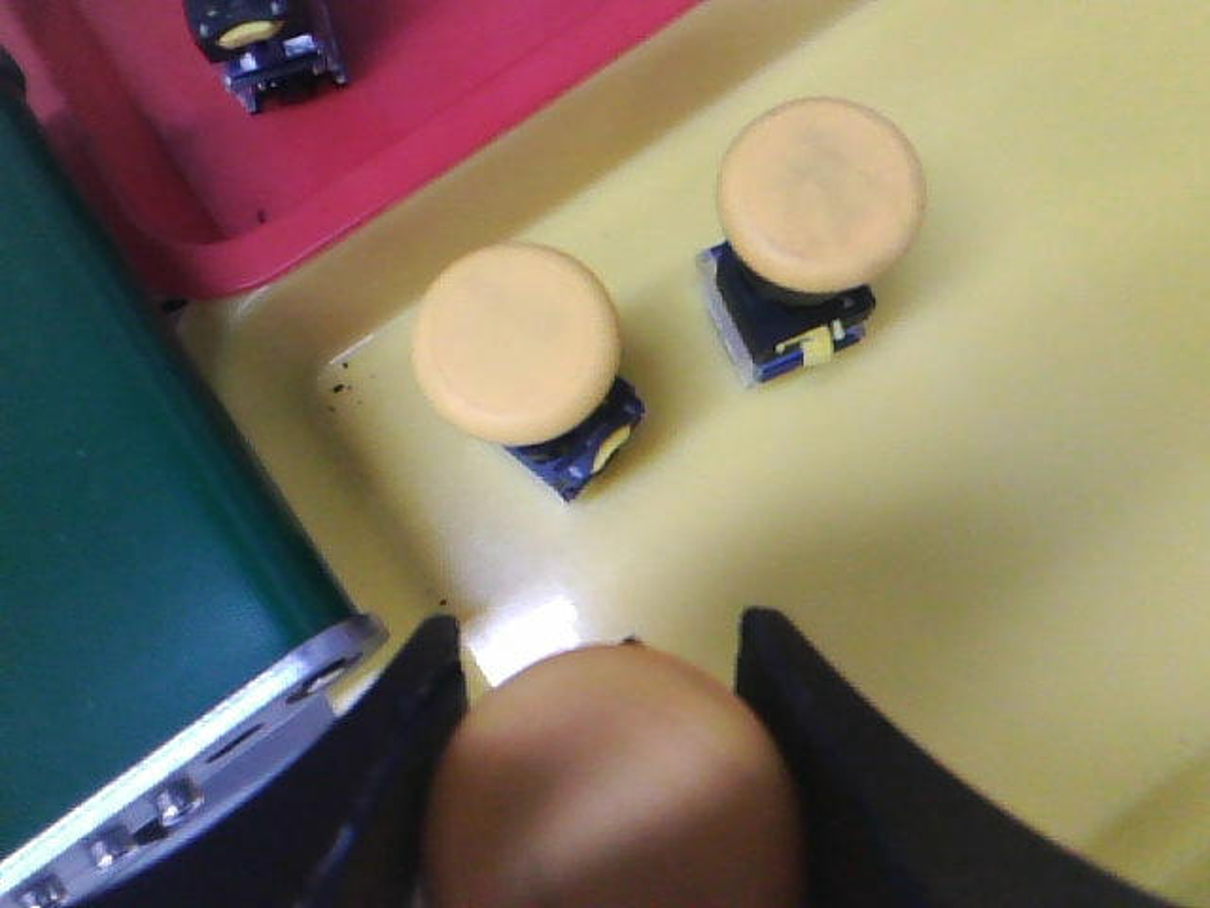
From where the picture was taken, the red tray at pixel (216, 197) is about 26.7 centimetres away.
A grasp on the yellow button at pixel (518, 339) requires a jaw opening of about 3.8 centimetres.
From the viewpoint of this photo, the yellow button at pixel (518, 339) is 17.0 centimetres away.
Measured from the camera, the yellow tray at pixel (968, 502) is 23.6 centimetres away.
